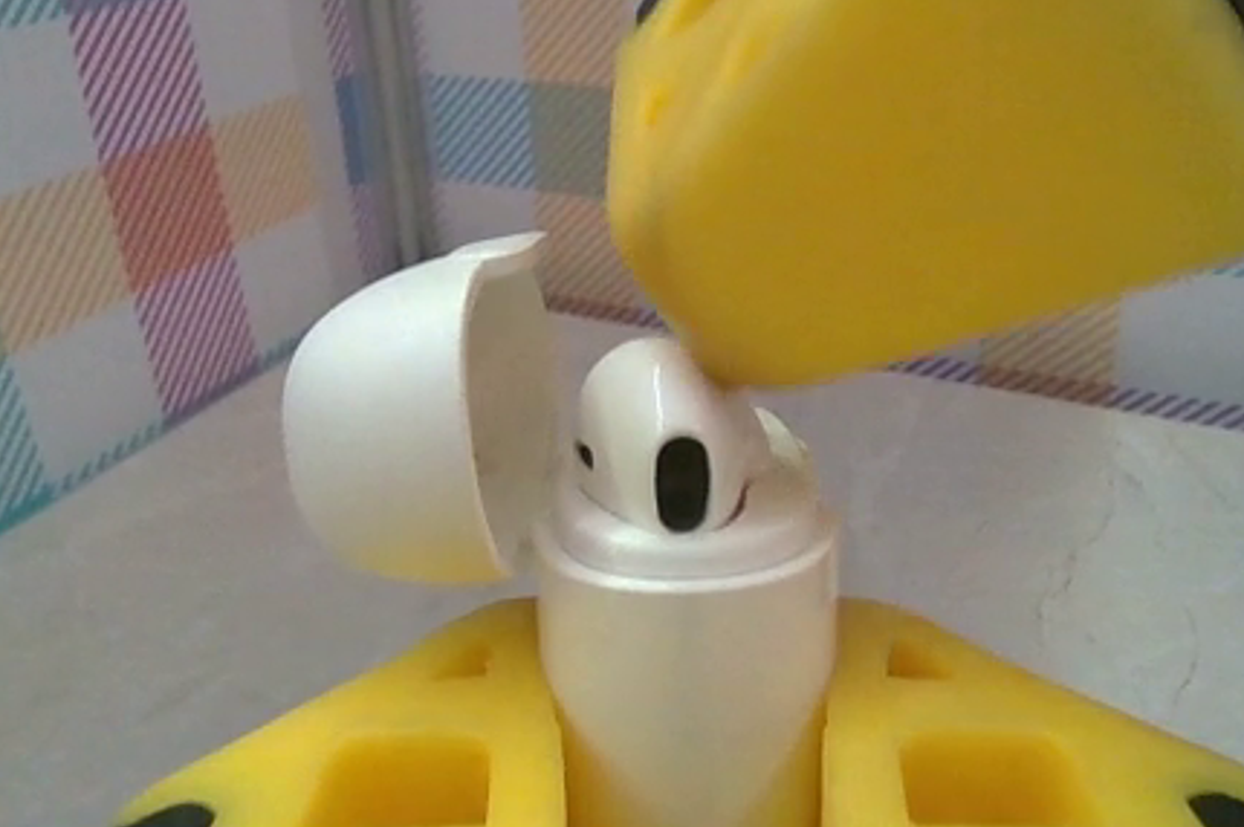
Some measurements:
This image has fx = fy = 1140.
If the image were cropped to keep only x < width / 2, would the lid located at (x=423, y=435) be cut out?
No

Should a person facing the camera turn left to look at the lid?
No

